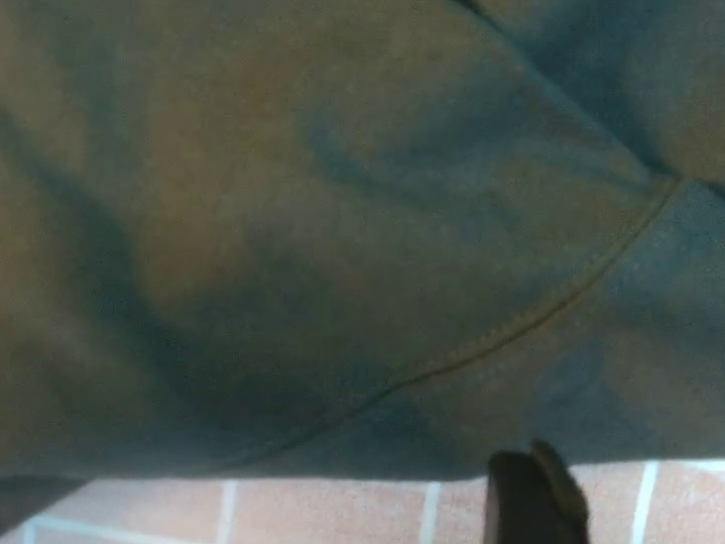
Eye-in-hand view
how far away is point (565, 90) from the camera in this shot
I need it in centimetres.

Roughly 19.6 centimetres from the viewpoint.

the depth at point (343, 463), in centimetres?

21.1 centimetres, roughly.

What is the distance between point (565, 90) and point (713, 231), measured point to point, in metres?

Estimated: 0.044 metres.

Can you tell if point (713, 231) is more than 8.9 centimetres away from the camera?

Yes

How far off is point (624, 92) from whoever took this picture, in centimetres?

Looks like 19.5 centimetres.

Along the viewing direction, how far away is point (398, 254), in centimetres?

Approximately 20.4 centimetres.

